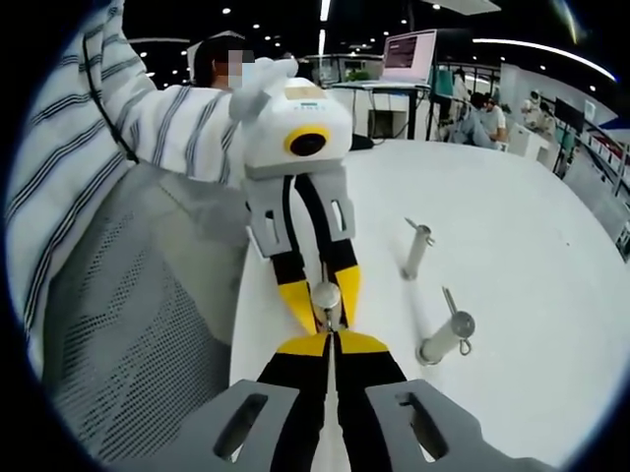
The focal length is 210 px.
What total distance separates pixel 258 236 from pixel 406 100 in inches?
82.29

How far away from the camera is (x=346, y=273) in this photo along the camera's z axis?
154mm

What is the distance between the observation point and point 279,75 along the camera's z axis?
0.100m

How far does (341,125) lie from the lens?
107 mm

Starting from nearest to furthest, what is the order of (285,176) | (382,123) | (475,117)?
1. (285,176)
2. (475,117)
3. (382,123)

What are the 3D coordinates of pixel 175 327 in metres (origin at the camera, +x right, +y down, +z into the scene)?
(-0.141, 0.083, 0.147)

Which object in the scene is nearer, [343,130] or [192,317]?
[343,130]

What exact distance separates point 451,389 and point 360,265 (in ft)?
0.523

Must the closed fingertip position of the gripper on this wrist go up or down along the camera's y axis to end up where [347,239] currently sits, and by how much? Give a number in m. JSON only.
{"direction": "up", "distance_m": 0.062}

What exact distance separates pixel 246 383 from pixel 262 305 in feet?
0.478

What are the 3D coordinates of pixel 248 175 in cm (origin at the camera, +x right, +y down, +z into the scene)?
(-5.5, -4.7, 13.9)

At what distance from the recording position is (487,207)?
0.288 m

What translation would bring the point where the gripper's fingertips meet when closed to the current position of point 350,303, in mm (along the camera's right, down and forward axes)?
(15, -14, 28)

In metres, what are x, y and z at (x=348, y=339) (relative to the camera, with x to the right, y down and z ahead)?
(0.012, 0.052, 0.101)

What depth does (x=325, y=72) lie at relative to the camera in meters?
3.514

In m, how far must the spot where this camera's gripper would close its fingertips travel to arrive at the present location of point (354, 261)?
0.059

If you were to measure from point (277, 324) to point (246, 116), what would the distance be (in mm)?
171

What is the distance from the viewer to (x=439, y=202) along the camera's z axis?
0.302 m

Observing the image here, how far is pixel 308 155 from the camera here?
0.422 ft

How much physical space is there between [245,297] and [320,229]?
10.9 cm

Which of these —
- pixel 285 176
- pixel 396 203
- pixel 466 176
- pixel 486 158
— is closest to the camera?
pixel 285 176

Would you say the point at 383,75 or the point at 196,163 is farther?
the point at 383,75

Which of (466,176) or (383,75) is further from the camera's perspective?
(383,75)

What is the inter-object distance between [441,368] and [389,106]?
81.71 inches

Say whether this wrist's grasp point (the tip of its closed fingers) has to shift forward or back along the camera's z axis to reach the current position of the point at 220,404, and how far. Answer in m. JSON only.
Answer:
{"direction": "back", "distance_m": 0.083}

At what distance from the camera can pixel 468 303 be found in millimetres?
174

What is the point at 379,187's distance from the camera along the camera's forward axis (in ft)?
1.116
